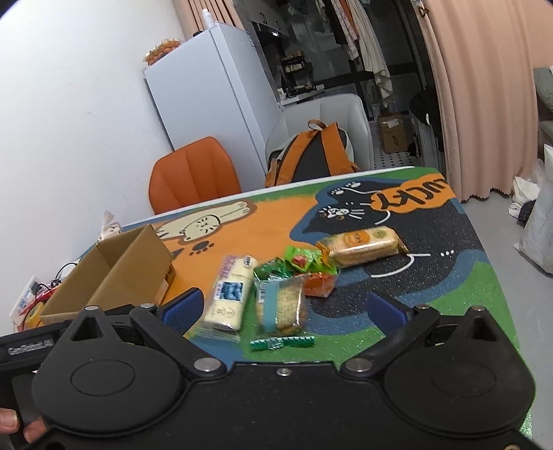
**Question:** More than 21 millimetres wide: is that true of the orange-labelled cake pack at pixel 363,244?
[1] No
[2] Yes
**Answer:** 2

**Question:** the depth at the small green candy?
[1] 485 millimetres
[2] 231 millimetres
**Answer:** 2

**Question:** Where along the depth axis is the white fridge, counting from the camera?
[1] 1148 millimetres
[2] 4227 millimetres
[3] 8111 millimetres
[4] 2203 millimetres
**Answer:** 1

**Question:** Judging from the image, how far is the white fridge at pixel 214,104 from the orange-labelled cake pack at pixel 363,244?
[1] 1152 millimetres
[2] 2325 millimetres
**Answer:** 1

